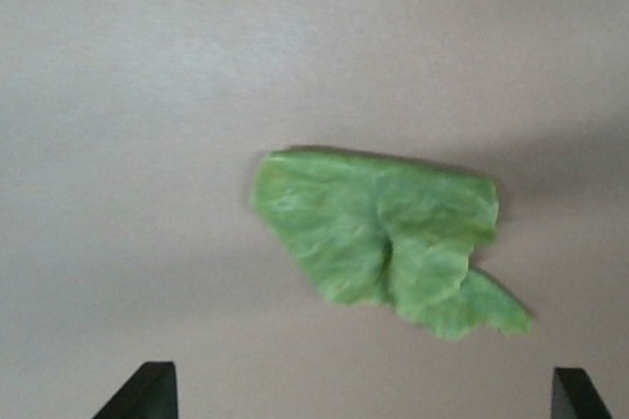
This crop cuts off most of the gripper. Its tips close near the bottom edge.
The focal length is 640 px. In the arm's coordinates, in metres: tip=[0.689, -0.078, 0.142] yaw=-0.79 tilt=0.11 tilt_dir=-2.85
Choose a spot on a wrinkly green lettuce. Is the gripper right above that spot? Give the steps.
Wrinkly green lettuce: at (385, 242)
Going straight down, the gripper lands at: (398, 239)
Offset right in the picture ≈ -0.008 m
Offset up in the picture ≈ -0.005 m
Picture right, in the arm's axes = (cos(yaw), sin(yaw)) = (cos(-0.79), sin(-0.79)) = (0.704, -0.710)
Picture up, in the arm's axes = (-sin(yaw), cos(yaw)) = (0.710, 0.704)
Move = offset right · picture right + offset up · picture up = -0.008 · (0.704, -0.710) + (-0.005) · (0.710, 0.704) = (-0.009, 0.002) m
Target = tip + move = (0.689, -0.078) + (-0.009, 0.002) = (0.680, -0.076) m
Distance to move = √((-0.009)² + 0.002²) = 0.009 m
Lined up (within 0.02 m)? 0.009 < 0.02, so yes
